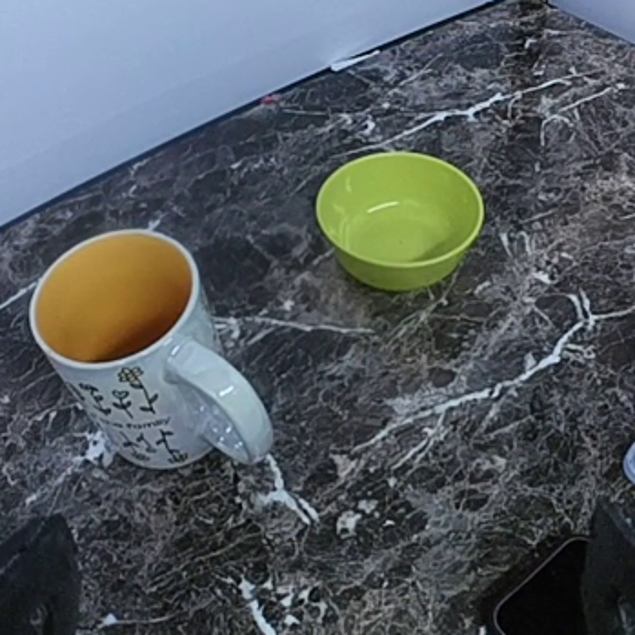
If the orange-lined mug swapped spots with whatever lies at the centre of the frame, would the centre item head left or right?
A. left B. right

A

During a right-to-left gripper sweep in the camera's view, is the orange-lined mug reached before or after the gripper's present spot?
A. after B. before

A

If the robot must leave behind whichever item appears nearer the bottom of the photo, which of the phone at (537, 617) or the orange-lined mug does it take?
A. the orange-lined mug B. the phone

A

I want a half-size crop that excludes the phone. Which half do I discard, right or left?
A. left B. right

B

